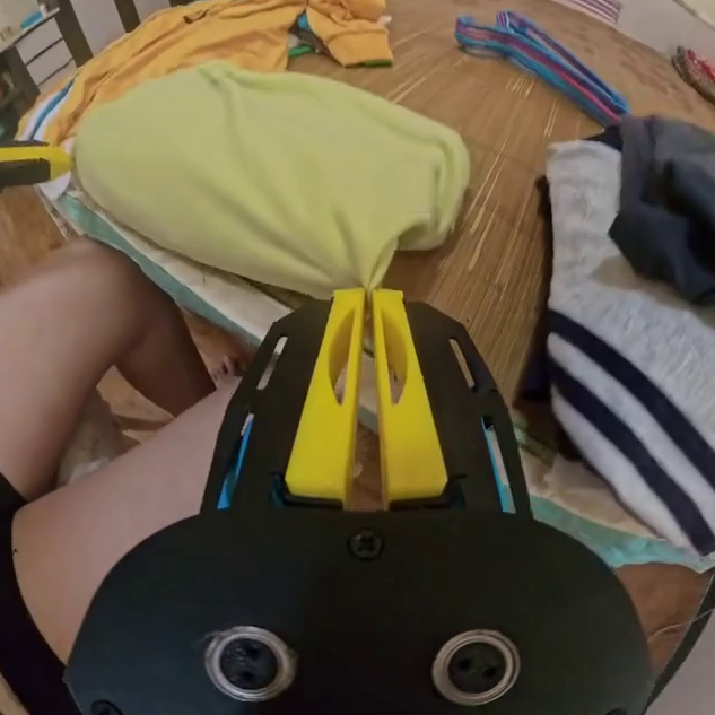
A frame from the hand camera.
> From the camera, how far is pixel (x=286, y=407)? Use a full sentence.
From the look of it, pixel (x=286, y=407) is 7.8cm from the camera.
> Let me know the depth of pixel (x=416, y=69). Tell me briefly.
Along the camera's viewing axis, pixel (x=416, y=69) is 34.6cm out.
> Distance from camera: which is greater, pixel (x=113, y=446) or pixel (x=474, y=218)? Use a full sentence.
Between pixel (x=113, y=446) and pixel (x=474, y=218), the object deeper in the scene is pixel (x=113, y=446).
